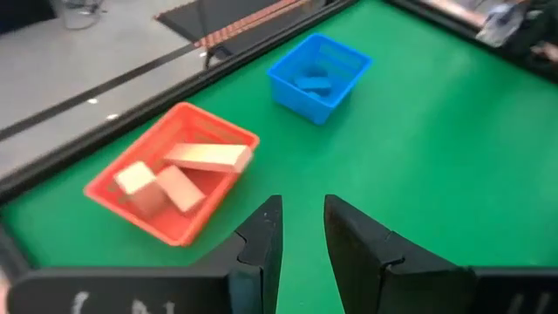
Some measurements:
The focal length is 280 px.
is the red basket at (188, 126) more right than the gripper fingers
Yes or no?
No.
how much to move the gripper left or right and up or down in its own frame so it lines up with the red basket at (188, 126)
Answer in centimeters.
Left by 13.2 centimeters and down by 2.9 centimeters.
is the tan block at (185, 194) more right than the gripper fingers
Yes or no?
No.
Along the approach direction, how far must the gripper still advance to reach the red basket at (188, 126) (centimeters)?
26.5 centimeters.
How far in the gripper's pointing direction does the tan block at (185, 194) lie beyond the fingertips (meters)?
0.187 meters.
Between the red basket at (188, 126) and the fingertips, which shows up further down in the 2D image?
The fingertips.
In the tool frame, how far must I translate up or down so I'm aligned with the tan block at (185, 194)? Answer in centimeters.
Down by 8.9 centimeters.
